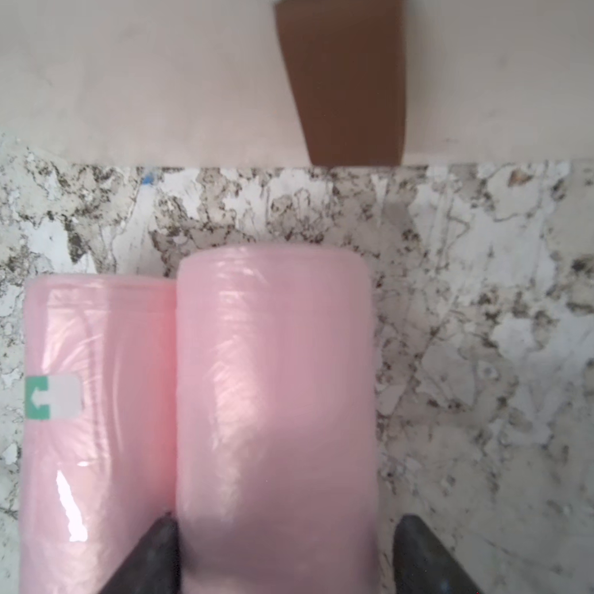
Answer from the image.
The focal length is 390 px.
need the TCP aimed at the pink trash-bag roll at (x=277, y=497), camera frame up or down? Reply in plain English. Up.
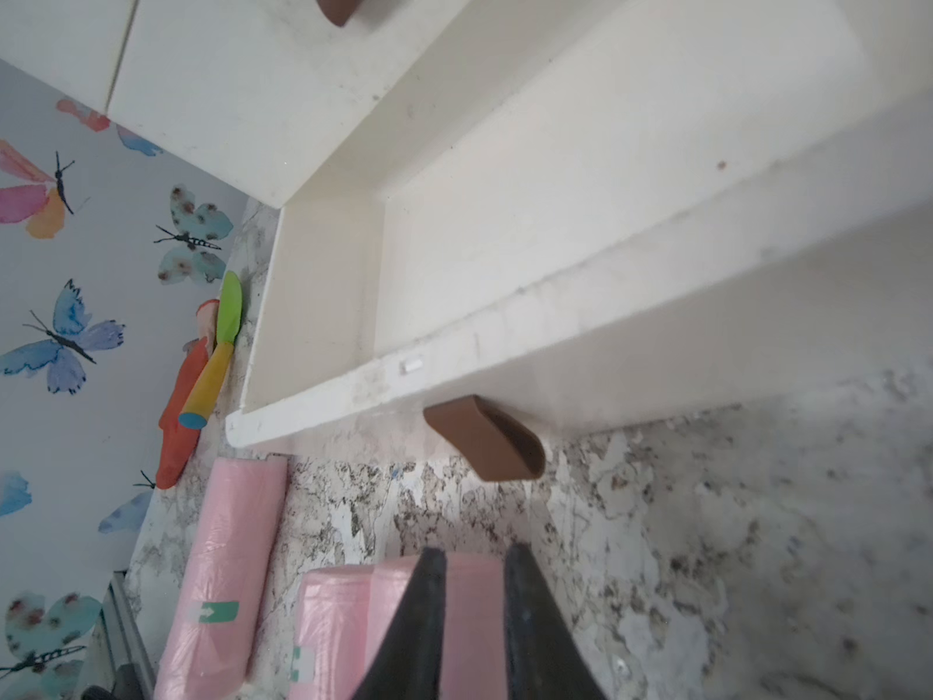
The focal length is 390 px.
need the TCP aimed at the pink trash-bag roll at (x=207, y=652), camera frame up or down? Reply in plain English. Down.
